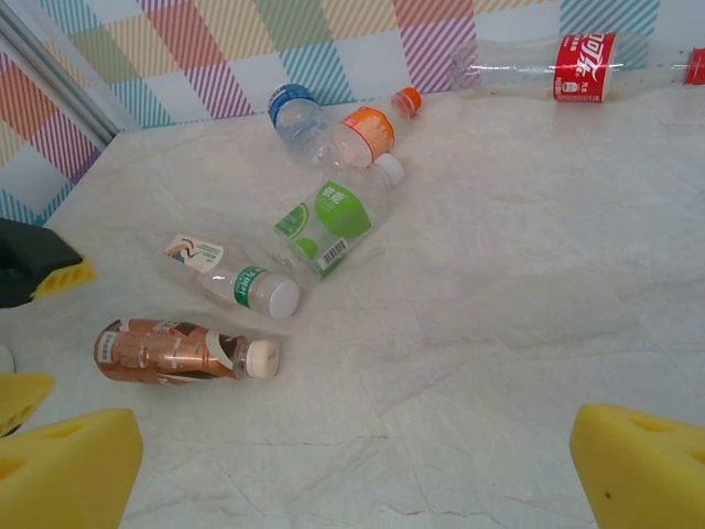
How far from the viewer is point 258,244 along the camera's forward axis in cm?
49.0

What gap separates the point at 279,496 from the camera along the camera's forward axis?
12.65 inches

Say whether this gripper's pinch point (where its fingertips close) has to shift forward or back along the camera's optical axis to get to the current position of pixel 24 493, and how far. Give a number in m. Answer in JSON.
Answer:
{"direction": "back", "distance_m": 0.030}

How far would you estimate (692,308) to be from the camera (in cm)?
30.5

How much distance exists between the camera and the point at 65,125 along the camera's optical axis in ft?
2.53

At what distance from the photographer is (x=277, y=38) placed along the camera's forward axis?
571 mm

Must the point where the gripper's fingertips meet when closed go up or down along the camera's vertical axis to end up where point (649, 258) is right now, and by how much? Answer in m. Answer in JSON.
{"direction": "up", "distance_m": 0.041}

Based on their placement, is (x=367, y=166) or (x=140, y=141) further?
(x=140, y=141)

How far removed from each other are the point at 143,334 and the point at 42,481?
344mm

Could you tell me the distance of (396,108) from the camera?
0.52m

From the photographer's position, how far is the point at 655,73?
43.3 cm

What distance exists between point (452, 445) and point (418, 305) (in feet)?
0.39

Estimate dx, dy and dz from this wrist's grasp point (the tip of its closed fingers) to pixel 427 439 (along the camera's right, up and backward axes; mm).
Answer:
(57, -90, -219)

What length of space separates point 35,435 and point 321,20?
569mm

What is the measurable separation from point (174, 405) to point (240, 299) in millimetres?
117

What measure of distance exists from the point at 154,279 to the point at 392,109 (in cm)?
35.0

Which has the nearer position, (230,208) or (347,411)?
(347,411)

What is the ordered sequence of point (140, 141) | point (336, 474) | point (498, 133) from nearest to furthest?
point (336, 474)
point (498, 133)
point (140, 141)

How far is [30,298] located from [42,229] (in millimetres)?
56

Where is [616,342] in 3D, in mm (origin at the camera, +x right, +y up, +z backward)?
(193, -55, -308)

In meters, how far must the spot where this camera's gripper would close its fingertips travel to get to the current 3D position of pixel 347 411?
0.26

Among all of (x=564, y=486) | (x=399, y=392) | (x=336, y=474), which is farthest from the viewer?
(x=399, y=392)

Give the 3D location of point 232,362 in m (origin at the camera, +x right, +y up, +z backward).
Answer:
(-0.097, -0.081, -0.366)

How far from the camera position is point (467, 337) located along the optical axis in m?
0.35

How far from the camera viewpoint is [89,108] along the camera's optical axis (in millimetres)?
781

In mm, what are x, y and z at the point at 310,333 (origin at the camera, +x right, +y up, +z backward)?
(-34, -62, -398)

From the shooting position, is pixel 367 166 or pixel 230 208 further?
pixel 230 208
